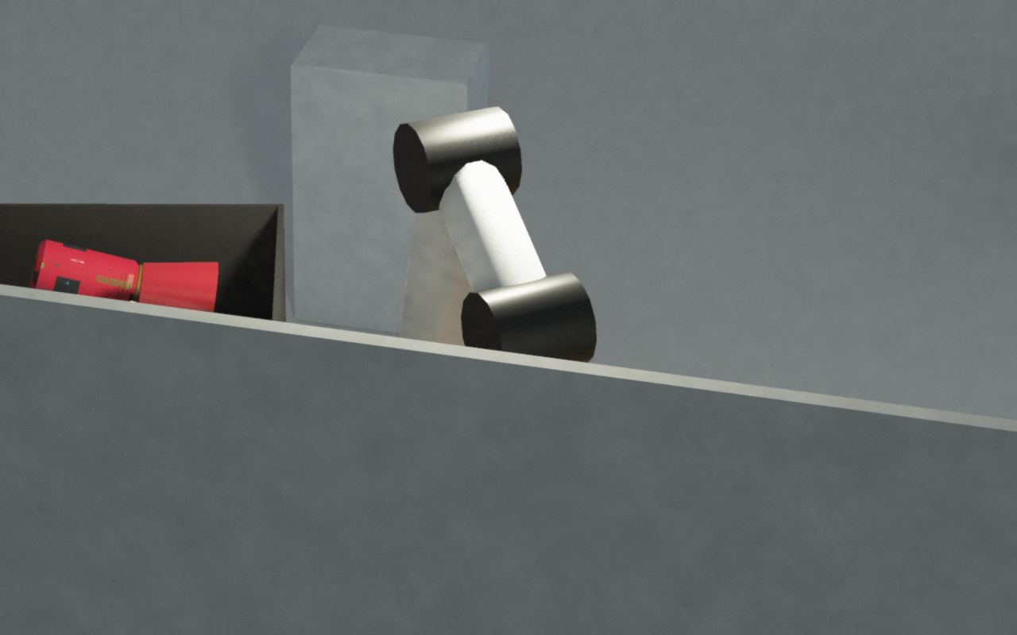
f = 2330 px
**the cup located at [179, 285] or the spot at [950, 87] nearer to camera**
cup located at [179, 285]

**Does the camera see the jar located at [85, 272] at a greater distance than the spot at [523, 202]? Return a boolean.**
False

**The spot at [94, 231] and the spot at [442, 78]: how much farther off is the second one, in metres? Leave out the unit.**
1.56

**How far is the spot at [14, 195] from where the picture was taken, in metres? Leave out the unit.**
5.55

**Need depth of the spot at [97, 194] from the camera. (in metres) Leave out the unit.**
5.57

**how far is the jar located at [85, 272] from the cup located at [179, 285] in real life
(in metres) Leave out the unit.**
0.15

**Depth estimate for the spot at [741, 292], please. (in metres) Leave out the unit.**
5.26

